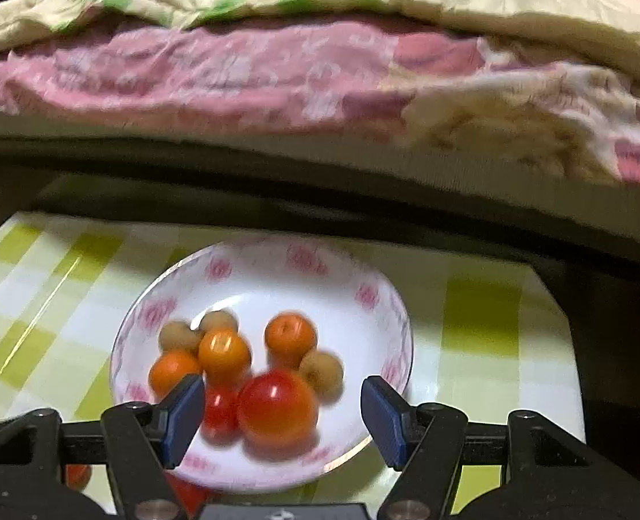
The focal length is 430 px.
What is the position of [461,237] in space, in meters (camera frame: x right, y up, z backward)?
(0.096, 0.016, -0.280)

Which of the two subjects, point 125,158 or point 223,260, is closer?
point 223,260

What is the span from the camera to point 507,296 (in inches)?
11.14

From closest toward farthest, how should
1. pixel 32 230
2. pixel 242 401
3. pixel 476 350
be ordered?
pixel 242 401
pixel 476 350
pixel 32 230

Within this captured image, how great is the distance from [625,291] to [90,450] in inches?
13.41

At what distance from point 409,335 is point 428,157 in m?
0.11

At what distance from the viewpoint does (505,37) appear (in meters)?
0.24

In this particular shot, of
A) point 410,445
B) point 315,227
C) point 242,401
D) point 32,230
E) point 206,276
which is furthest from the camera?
point 32,230

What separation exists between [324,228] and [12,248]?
0.32m

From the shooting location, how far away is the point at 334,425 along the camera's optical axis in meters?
0.22

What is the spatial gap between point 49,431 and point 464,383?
0.771 feet

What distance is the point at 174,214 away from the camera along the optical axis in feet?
1.17

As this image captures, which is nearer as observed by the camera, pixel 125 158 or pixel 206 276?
pixel 206 276

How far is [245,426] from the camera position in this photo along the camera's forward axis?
0.20 metres

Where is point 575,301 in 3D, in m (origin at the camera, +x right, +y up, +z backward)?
(0.191, -0.028, -0.277)

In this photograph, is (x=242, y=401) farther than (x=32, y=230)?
No

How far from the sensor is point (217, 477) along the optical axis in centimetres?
18.6

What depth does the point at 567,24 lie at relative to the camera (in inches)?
8.62

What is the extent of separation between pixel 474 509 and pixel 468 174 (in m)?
0.24

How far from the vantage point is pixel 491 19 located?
238 mm

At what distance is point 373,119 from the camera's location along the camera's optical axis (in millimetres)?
238

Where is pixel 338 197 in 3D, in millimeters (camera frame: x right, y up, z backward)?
(13, 45, -304)

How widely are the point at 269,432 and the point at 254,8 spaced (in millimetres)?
287
